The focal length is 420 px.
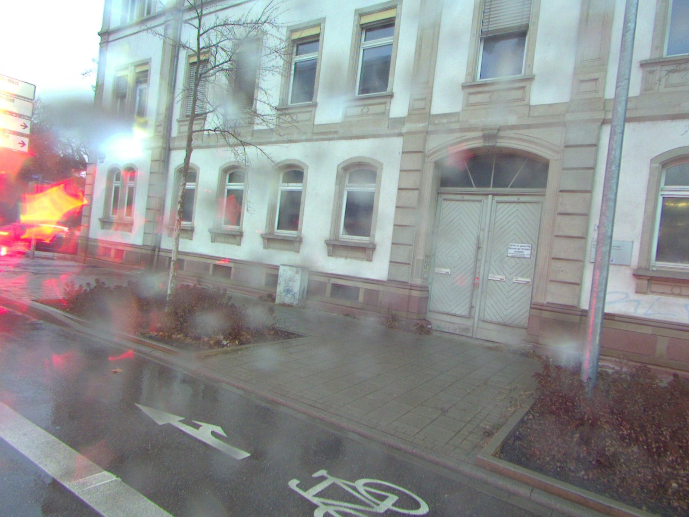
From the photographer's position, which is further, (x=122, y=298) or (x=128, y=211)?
(x=128, y=211)

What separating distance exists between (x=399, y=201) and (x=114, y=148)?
13092mm

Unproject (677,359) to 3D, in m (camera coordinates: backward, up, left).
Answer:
(-6.85, -1.66, -5.67)

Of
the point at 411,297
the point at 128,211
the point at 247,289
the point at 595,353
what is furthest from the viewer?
the point at 128,211

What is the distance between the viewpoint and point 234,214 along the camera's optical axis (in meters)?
13.0

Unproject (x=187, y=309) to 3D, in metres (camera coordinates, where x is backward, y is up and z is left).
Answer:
(-7.76, -0.89, 2.78)

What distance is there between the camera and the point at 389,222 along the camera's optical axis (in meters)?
10.3

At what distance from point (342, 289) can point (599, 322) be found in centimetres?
610

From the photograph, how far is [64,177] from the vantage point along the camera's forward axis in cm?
1547

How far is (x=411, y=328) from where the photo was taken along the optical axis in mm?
9291

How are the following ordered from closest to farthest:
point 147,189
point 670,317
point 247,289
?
point 670,317 < point 247,289 < point 147,189

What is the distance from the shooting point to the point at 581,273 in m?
7.76

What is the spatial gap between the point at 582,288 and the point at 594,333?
83cm

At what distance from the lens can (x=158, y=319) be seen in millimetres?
7377

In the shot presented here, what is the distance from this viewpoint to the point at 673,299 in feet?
23.0

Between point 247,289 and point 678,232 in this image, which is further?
point 247,289

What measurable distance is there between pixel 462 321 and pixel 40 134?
14914 mm

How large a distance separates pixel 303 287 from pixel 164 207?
7.36m

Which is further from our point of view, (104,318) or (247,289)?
(247,289)

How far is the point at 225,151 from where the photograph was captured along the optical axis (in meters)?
14.0

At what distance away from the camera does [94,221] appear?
59.7 ft

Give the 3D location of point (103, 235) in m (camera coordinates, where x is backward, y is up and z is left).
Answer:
(-17.75, 0.89, 9.62)

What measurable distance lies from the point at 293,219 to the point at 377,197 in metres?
2.71
